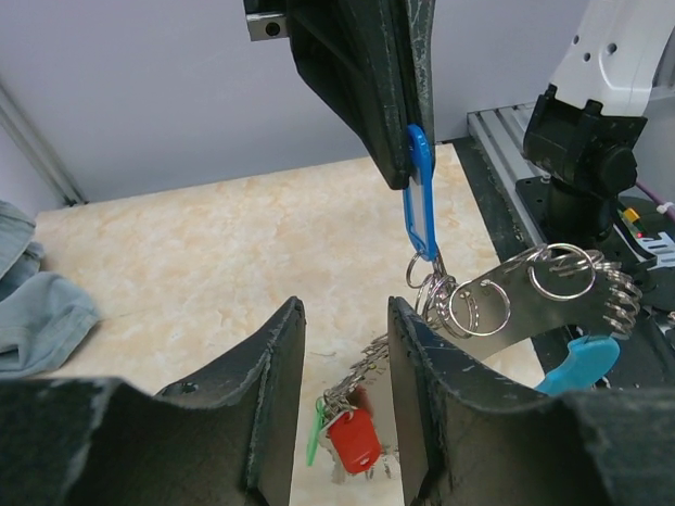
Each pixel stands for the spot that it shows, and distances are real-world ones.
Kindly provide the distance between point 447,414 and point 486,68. 699 mm
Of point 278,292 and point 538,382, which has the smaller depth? point 538,382
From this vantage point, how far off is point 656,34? 308 mm
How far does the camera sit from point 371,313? 430 mm
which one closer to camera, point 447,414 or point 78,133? point 447,414
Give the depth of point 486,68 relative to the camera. 650 mm
